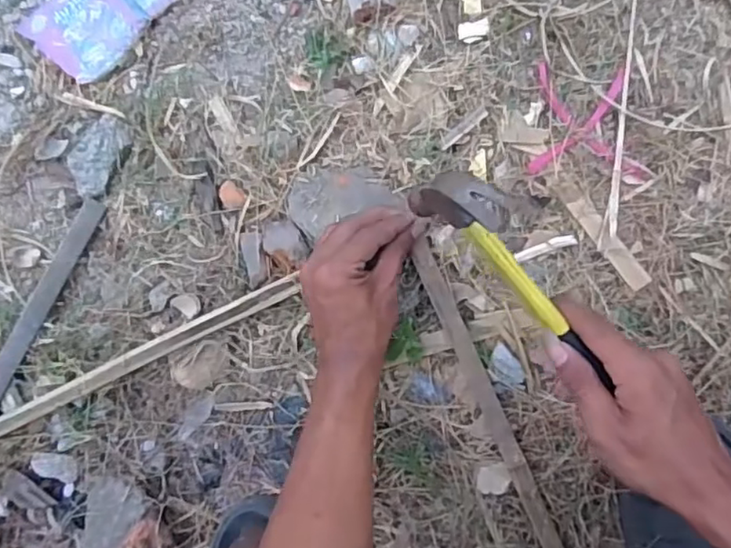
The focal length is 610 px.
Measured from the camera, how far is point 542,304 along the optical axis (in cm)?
39.9

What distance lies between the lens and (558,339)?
39.8cm

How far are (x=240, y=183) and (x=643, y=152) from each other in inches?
13.03

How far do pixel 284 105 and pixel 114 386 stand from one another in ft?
0.946

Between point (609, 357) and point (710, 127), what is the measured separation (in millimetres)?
219

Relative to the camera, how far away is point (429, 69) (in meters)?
0.497

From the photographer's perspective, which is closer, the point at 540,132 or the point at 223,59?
the point at 540,132

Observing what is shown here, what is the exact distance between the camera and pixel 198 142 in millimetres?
538

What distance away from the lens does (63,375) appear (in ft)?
1.764

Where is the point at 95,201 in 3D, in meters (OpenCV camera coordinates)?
(-0.245, -0.066, 0.547)

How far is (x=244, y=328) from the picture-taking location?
524 mm

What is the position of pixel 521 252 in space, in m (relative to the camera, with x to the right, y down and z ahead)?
(0.122, -0.018, 0.485)

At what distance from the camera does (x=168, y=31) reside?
1.783 ft

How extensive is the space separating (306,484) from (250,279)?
0.194m

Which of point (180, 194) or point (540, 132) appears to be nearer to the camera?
point (540, 132)

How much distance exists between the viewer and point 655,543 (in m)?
0.445

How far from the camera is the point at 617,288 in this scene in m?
0.483

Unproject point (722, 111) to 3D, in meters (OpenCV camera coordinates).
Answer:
(0.272, -0.124, 0.470)

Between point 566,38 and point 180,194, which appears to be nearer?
point 566,38

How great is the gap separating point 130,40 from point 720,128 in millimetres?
497

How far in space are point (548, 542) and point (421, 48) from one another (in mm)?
406
